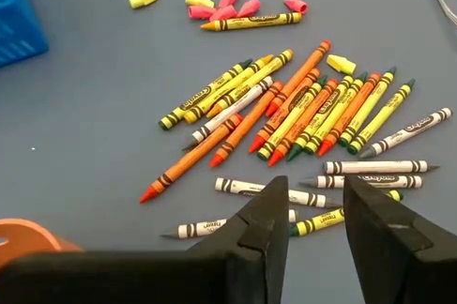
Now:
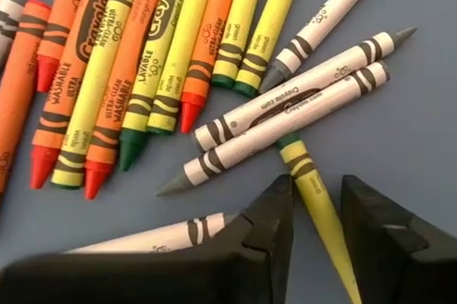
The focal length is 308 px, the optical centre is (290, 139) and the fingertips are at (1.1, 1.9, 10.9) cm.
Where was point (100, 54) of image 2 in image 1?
[296, 111]
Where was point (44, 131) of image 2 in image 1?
[264, 131]
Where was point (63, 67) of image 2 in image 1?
[281, 110]
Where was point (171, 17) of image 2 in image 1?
[330, 108]
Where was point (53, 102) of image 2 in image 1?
[272, 122]
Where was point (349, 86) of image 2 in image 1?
[401, 180]
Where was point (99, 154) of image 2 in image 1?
[281, 149]
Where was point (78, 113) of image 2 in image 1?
[279, 129]
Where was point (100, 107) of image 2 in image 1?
[289, 131]
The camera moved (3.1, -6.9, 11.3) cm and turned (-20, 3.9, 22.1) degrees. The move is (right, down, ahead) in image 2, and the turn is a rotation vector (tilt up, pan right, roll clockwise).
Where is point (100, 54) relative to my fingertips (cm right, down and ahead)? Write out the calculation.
Same point in image 1: (296, 111)
Lens distortion: small
Without the rotation = (296, 111) rotated by (20, -3.9, -22.1) degrees = (241, 1)
Shift in x = 241 - 100 = 141 px
Pixels from centre = 241 - 290 = -49 px
Depth = (focal length * move right - pixels from centre * move ahead) / shift = (308 * 3.1 - (-49) * 11.3) / 141 = (954.8 - (-553.7)) / 141 = 1508.5 / 141 = 10.7 cm
Right of the camera = (x - centre x) * depth / focal length = (100 - 290) * 10.7 / 308 = -6.6 cm
Down from the camera = (y - centre y) * depth / focal length = (54 - 139) * 10.7 / 308 = -3.0 cm
Offset = (right, down, depth) - fingertips = (-6.6, -3.0, 10.7) - (1.1, 1.9, 10.9) = (-7.7, -4.9, -0.2) cm
Would closing now pinch that exact spot? no
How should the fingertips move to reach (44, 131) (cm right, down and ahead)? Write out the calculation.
Same point in image 1: (264, 131)
Lens distortion: small
Without the rotation = (264, 131) rotated by (20, -3.9, -22.1) degrees = (218, 36)
Shift in x = 218 - 44 = 174 px
Pixels from centre = 218 - 290 = -72 px
Depth = (focal length * move right - pixels from centre * move ahead) / shift = (308 * 3.1 - (-72) * 11.3) / 174 = (954.8 - (-813.6)) / 174 = 1768.4 / 174 = 10.2 cm
Right of the camera ~ -8.3 cm
Down from the camera ~ -0.2 cm
Offset = (right, down, depth) - fingertips = (-8.3, -0.2, 10.2) - (1.1, 1.9, 10.9) = (-9.4, -2.1, -0.7) cm
Would closing now pinch that exact spot? no
